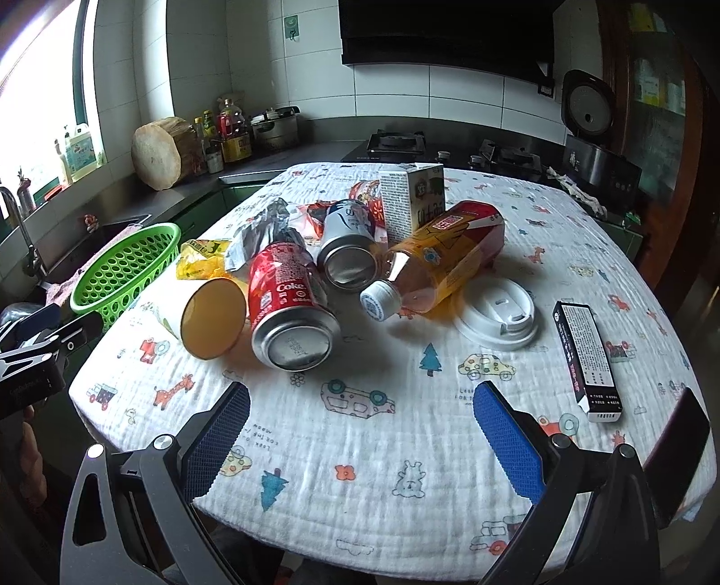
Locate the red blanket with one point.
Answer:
No red blanket in this image
I'm wondering how far the long dark box near [584, 354] is from the surface at [533, 414]. Give it in mm. A rough figure will do.
Answer:
75
When you look at this picture and think about how far things are from the camera, which would you say is nearer, the surface at [319, 101] or the silver can near [346, 248]?
Answer:
silver can near [346, 248]
Give me the depth of the surface at [420, 466]. Give it in mm. A rough figure will do.
Answer:
152
Is the table near [382, 450] less than 100 mm out from the lens?
Answer:
Nope
